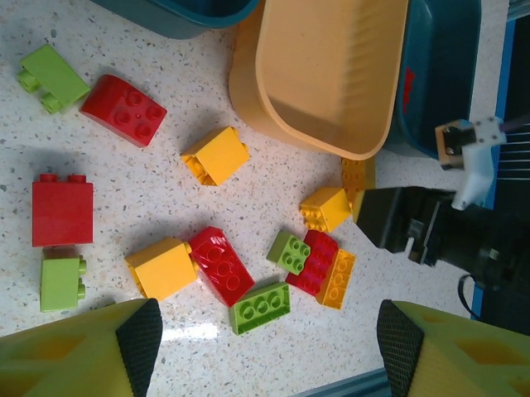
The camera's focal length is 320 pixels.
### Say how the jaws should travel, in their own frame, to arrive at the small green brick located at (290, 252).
In the end effector's own frame, reaching the small green brick located at (290, 252) takes a move of 0.8 inches to the right, 4.6 inches down and 7.4 inches forward.

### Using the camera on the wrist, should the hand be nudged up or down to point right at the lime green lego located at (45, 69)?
Go up to aim at the lime green lego located at (45, 69).

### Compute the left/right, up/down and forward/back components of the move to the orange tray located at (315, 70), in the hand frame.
Should be 1.9 inches to the right, 1.5 inches up and 11.8 inches forward.

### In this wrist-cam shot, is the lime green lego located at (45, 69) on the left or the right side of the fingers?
Left for the lime green lego located at (45, 69).

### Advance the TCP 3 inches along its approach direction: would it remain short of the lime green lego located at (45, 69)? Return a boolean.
true

